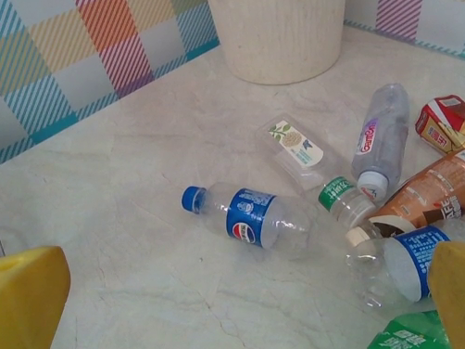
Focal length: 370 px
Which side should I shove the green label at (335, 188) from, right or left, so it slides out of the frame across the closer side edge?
left
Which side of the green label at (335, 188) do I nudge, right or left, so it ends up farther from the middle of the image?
left
